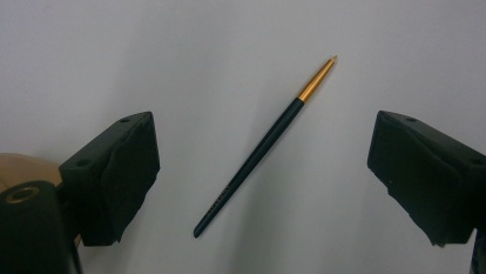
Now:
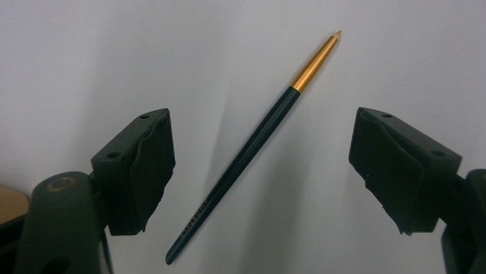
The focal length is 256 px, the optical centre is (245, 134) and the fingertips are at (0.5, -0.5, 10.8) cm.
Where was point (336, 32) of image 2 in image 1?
[333, 56]
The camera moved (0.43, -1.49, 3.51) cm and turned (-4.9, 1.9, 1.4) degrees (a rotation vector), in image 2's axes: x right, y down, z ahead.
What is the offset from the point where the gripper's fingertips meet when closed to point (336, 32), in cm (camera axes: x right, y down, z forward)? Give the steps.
Match in image 1: (333, 56)
Lens distortion: small
Corrected for the turn = (333, 56) rotated by (4.9, -1.9, -1.4) degrees = (324, 30)
Parallax in x = 324 - 336 = -12 px
Pixels from centre = 324 - 245 = 79 px
Depth = (focal length × move right - pixels from centre × move ahead) / parallax = (256 × 0.43 - 79 × 3.51) / (-12) = (110.08 - 277.29) / (-12) = -167.21 / (-12) = 13.9 cm
Right of the camera = (x - centre x) × depth / focal length = (336 - 245) × 13.9 / 256 = 4.9 cm
Down from the camera = (y - centre y) × depth / focal length = (32 - 134) × 13.9 / 256 = -5.5 cm
Offset = (right, down, depth) - fingertips = (4.9, -5.5, 13.9) - (0.5, -0.5, 10.8) = (4.4, -5.0, 3.1) cm
Between the fingers? no
